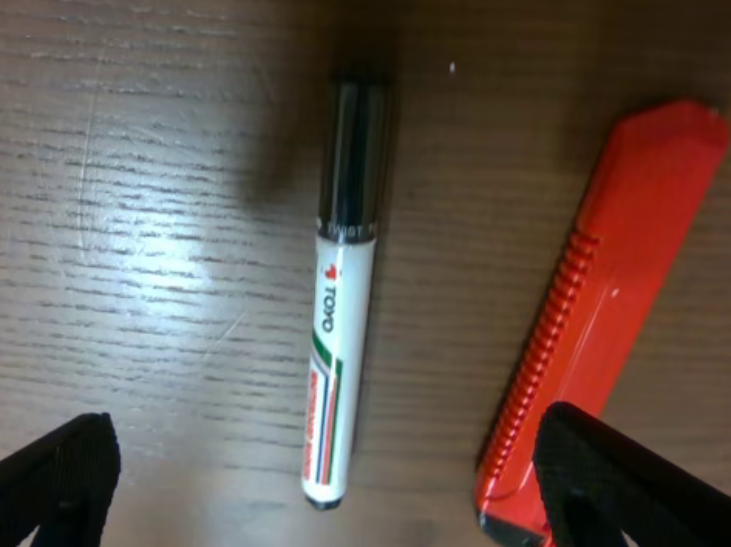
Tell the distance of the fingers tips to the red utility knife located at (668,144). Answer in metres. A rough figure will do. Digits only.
0.10
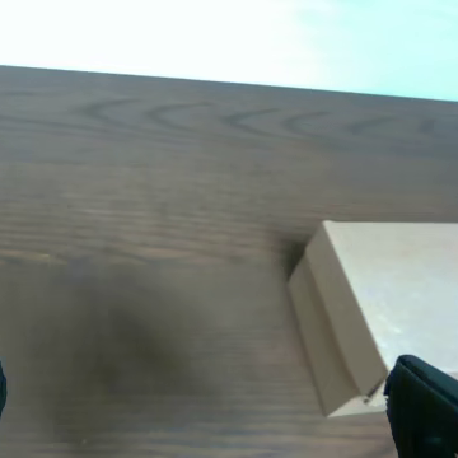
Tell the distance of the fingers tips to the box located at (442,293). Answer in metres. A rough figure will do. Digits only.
0.29
